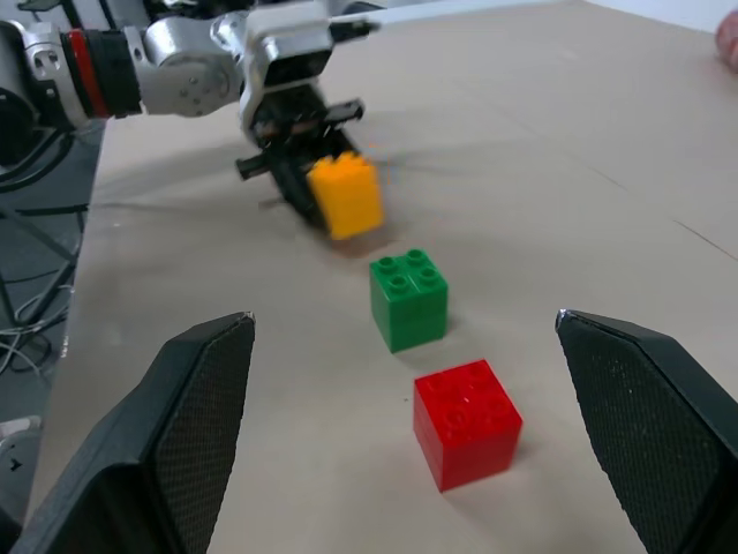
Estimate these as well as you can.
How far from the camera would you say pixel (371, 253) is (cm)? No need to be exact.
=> Approximately 29 cm
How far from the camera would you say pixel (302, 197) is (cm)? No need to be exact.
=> Approximately 28 cm
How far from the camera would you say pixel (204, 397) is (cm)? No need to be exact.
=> Approximately 7 cm
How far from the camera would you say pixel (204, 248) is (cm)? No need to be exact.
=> Approximately 31 cm
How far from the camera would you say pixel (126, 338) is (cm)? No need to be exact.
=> Approximately 25 cm
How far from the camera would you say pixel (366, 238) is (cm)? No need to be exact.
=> Approximately 30 cm
